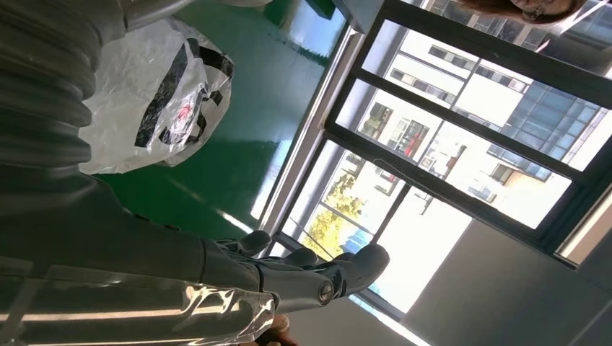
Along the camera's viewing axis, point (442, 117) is three hundred three centimetres out.
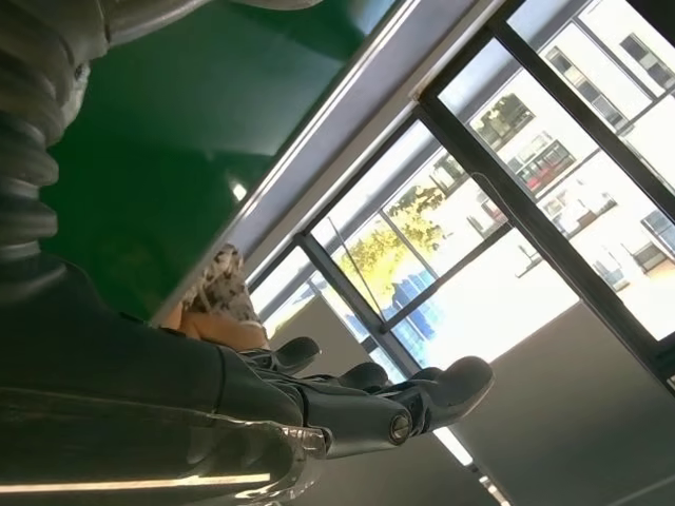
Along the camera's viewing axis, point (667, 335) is two hundred sixty-nine centimetres out.
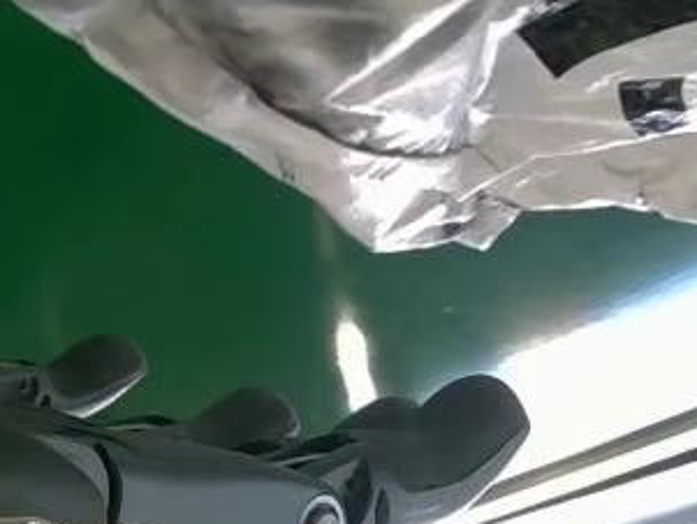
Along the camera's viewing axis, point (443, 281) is fifty-seven centimetres out.
